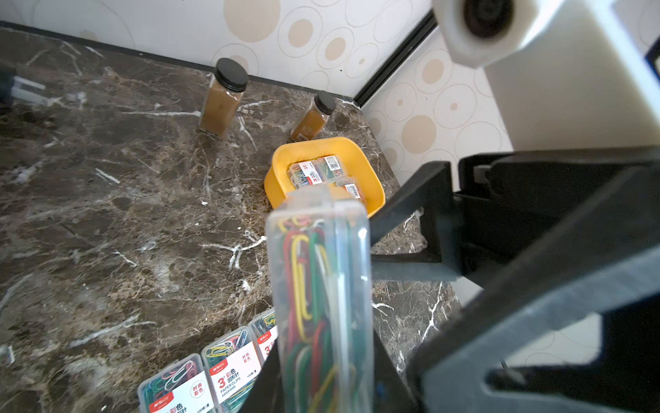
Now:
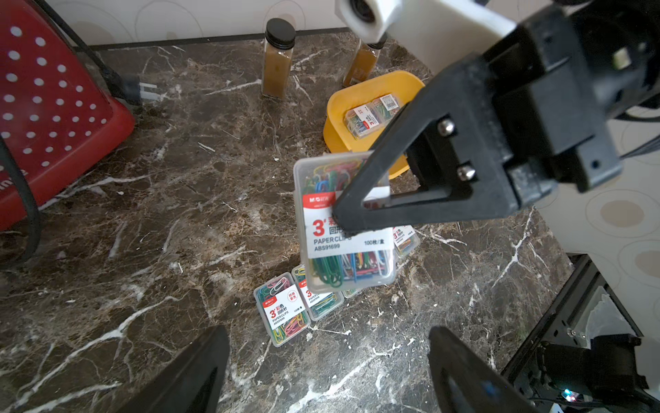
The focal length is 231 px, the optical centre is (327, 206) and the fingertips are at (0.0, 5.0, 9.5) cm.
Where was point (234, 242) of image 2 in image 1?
[123, 310]
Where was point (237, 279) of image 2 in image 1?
[115, 368]
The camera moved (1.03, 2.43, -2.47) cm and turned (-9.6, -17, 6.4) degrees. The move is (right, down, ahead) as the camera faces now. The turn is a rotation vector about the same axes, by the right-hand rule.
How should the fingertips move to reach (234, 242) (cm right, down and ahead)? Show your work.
Same point in image 1: (123, 310)
Lens distortion: small, but non-square pixels can throw off triangulation
Depth by eye ~ 31.8 cm
Right of the camera ~ -12.7 cm
Down from the camera ~ 4.7 cm
From the fingertips = (right, down, depth) - fingertips = (-12.7, 4.7, 31.8) - (0.0, 5.0, 9.5) = (-12.7, -0.3, 22.3) cm
Between the fingers? no
